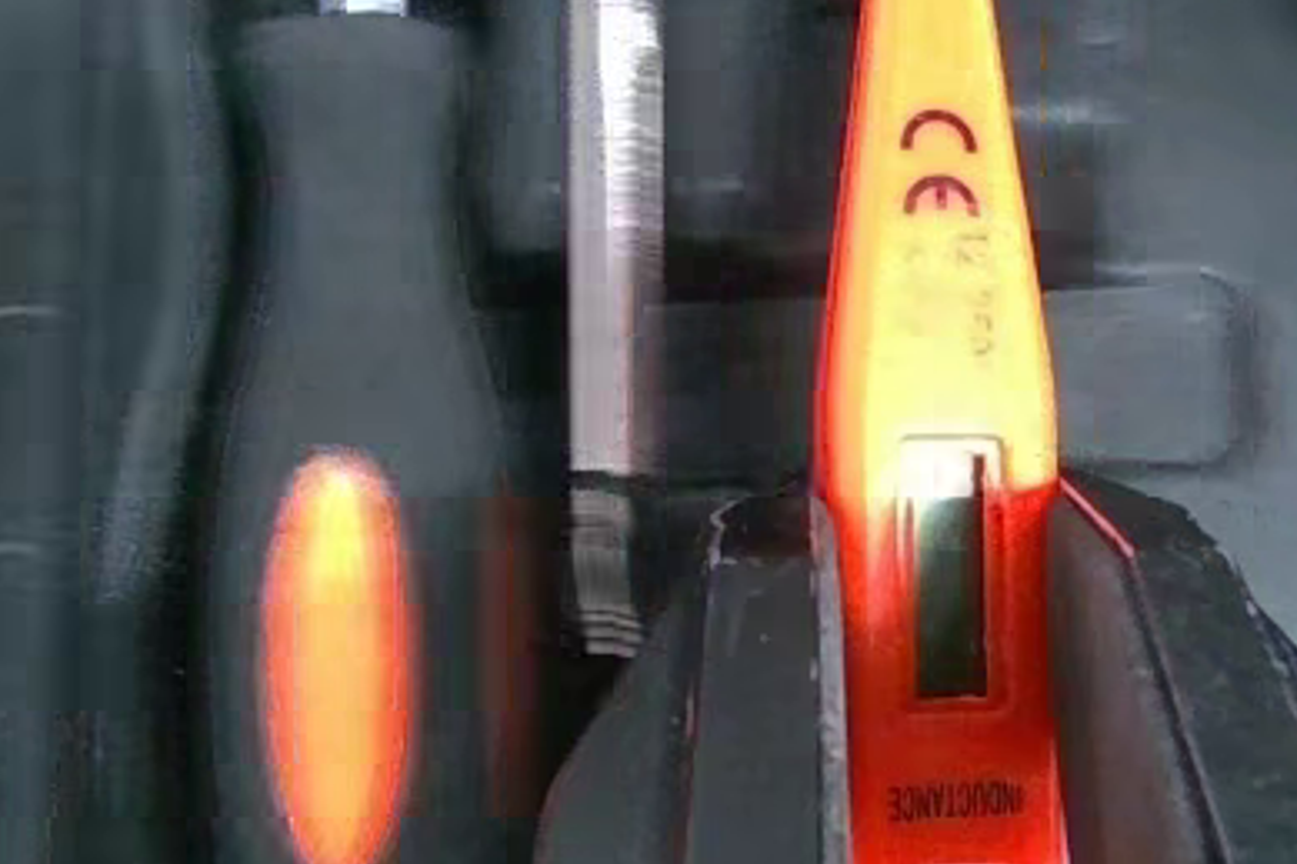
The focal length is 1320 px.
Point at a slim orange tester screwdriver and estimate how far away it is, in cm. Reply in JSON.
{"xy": [918, 345], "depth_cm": 9.1}
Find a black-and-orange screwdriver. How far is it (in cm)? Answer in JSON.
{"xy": [345, 648], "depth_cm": 9.7}
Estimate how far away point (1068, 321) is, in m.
0.126
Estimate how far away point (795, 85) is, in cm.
11.5
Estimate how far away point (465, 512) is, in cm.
10.2
